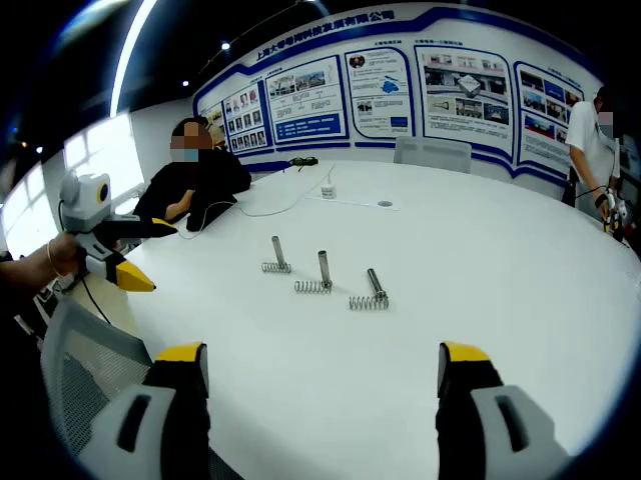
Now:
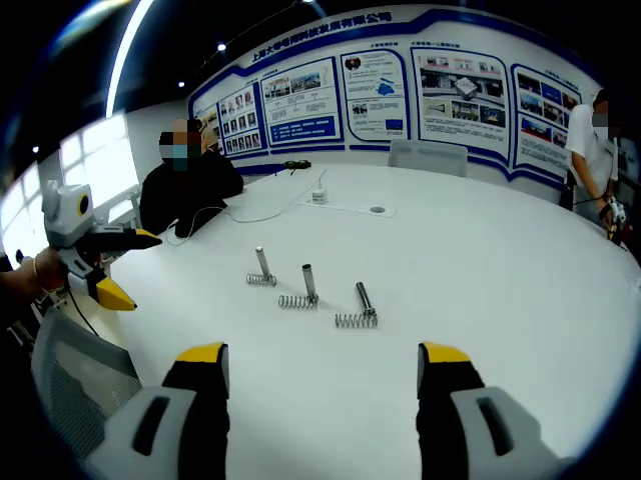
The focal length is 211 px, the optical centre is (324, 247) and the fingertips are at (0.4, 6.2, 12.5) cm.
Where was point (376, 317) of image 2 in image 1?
[387, 299]
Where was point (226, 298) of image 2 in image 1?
[242, 285]
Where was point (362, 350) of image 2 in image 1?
[374, 330]
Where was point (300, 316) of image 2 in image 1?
[315, 300]
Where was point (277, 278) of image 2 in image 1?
[292, 266]
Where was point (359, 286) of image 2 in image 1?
[370, 271]
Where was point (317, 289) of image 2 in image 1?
[331, 275]
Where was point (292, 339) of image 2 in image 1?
[308, 321]
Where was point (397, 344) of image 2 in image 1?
[407, 325]
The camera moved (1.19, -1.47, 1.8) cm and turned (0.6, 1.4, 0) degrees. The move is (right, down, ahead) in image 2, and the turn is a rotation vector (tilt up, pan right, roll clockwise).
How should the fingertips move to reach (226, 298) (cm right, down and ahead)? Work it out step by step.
In image 1: (242, 285)
Lens distortion: too large to triangulate
Estimated depth ≈ 30.2 cm
Right of the camera ≈ -15.4 cm
Down from the camera ≈ 8.1 cm
Offset = (right, down, depth) - fingertips = (-15.4, 8.1, 30.2) - (0.4, 6.2, 12.5) = (-15.8, 1.9, 17.7) cm
Between the fingers? no
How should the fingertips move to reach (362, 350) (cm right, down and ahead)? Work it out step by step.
In image 1: (374, 330)
Lens distortion: too large to triangulate
Estimated depth ≈ 21.2 cm
Right of the camera ≈ 4.2 cm
Down from the camera ≈ 11.5 cm
Offset = (right, down, depth) - fingertips = (4.2, 11.5, 21.2) - (0.4, 6.2, 12.5) = (3.8, 5.3, 8.7) cm
Between the fingers? no
